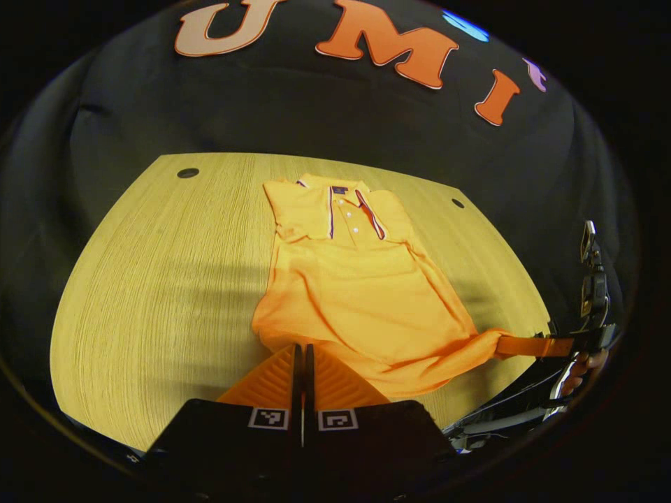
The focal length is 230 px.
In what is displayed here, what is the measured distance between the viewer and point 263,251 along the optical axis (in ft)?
1.088

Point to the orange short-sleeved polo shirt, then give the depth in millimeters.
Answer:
(356, 293), 314 millimeters

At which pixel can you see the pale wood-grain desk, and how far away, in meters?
[156, 280], 0.238 meters

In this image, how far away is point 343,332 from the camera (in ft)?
0.859

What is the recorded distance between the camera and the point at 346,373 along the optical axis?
0.356 feet

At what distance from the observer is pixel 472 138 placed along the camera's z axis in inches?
24.16

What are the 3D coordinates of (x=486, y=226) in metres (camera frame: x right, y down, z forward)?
(0.564, -0.103, 0.681)

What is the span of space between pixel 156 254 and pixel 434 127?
0.832 metres

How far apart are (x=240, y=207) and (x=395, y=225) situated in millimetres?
316

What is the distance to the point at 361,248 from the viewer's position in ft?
1.268

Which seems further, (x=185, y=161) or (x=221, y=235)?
(x=185, y=161)

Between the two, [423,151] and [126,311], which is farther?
[423,151]

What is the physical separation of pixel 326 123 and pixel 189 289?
589 mm

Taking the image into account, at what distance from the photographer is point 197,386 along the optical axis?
166 millimetres

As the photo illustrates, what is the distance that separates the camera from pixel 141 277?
0.753 feet

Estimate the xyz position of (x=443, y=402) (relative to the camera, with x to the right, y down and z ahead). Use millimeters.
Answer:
(162, 231, 213)

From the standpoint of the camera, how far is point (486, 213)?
92.6 centimetres

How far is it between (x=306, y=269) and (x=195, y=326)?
0.575 ft

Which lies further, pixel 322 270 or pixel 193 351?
pixel 322 270
